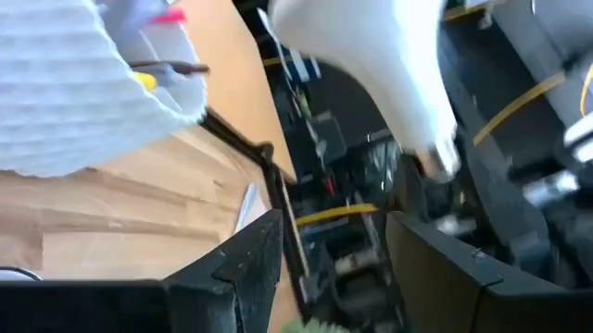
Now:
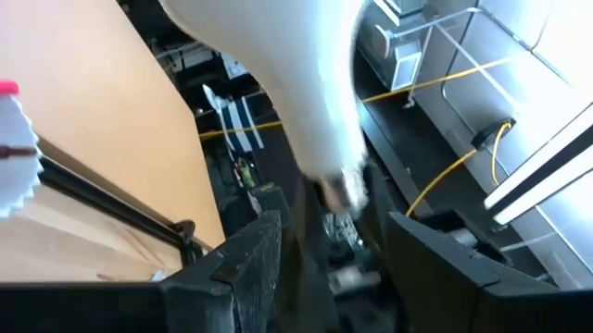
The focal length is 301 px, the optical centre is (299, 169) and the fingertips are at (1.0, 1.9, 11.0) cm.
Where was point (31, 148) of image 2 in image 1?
[207, 67]
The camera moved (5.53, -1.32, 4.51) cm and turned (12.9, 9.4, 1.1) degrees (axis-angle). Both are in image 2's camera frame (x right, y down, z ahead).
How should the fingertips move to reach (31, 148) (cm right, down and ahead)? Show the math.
In image 1: (207, 67)
Lens distortion: small
Corrected for the turn = (207, 67) rotated by (-12.9, -9.4, -1.1) degrees = (154, 137)
Parallax in x = 154 − 31 = 123 px
Pixels from centre = 154 − 299 = -145 px
Depth = (focal length × move right − pixels from centre × move ahead) ÷ parallax = (301 × 5.53 − (-145) × 4.51) ÷ 123 = (1664.53 − (-653.95)) ÷ 123 = 2318.48 ÷ 123 = 18.8 cm
Right of the camera ≈ -16.9 cm
Down from the camera ≈ -1.4 cm
Offset = (right, down, depth) − fingertips = (-16.9, -1.4, 18.8) − (1.0, 1.9, 11.0) = (-17.9, -3.3, 7.8) cm
Would the fingertips close on that exact spot? no
